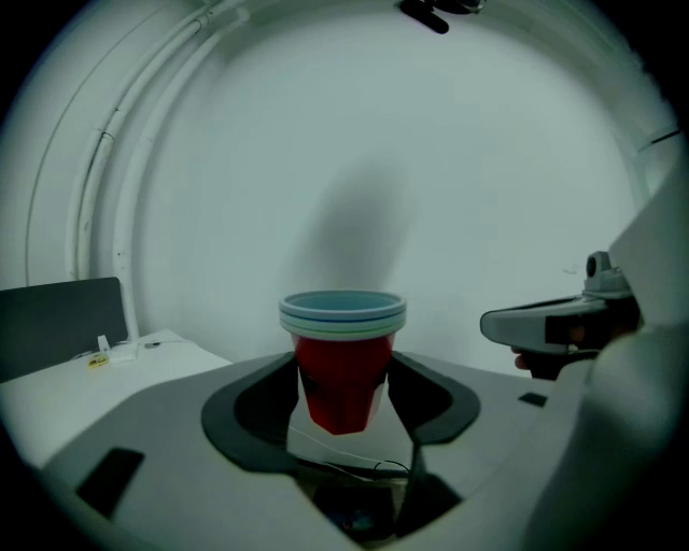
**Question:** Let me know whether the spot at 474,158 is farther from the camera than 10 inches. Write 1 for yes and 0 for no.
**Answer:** 1

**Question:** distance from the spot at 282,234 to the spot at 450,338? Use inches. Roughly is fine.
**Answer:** 23 inches

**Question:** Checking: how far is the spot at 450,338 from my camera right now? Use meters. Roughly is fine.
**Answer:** 0.40 meters

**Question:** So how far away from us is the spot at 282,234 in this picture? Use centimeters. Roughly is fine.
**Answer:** 46 centimeters

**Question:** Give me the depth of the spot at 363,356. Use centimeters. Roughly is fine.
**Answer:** 8 centimeters

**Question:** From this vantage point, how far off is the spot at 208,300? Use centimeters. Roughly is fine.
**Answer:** 53 centimeters

